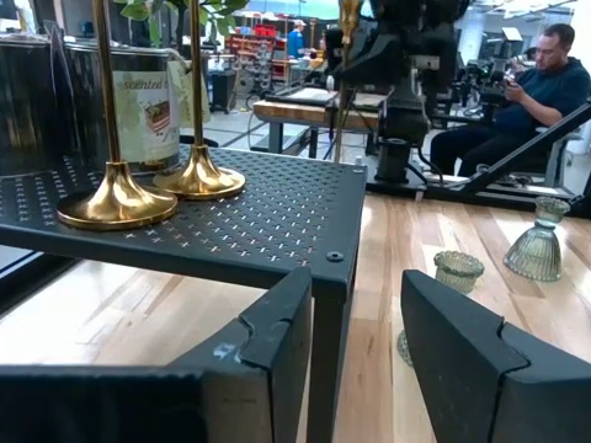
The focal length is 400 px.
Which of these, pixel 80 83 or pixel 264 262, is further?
pixel 80 83

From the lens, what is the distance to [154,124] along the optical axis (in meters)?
0.331

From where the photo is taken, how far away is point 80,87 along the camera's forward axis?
1.032 ft

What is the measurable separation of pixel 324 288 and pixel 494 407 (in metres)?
0.154

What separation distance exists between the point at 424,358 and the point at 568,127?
0.819 meters

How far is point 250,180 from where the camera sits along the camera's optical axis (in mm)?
356

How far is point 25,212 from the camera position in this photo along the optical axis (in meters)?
0.265

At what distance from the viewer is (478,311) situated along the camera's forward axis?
7.5 centimetres

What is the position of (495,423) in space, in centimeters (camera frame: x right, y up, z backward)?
(3.1, -3.1, -5.8)

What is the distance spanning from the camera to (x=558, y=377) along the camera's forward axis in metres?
0.053

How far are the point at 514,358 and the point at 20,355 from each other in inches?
16.83

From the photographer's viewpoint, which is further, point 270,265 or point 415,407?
point 415,407

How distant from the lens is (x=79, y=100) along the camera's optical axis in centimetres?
32.1

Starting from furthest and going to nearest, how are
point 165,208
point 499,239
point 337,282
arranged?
point 499,239 > point 165,208 > point 337,282

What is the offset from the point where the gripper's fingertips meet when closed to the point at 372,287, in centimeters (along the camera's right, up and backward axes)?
(8.1, -6.4, -39.6)

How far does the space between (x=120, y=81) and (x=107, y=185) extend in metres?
0.091

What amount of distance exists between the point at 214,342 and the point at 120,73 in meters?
0.291

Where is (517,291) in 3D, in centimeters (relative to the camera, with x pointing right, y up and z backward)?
(29.7, -9.3, -51.1)

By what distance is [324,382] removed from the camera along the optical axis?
240mm

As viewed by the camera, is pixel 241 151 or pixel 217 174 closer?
pixel 217 174

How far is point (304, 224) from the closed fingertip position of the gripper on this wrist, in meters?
0.166

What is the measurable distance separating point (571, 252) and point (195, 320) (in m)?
0.603

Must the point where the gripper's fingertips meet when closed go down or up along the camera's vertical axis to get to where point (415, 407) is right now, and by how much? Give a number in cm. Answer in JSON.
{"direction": "down", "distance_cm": 14.1}

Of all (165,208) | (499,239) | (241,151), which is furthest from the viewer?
(499,239)

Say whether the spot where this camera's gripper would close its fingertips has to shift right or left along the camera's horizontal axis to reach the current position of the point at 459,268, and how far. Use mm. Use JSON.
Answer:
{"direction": "right", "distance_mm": 128}

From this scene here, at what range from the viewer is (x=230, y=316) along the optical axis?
443 mm

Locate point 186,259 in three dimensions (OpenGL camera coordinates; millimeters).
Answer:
(-59, -21, -223)
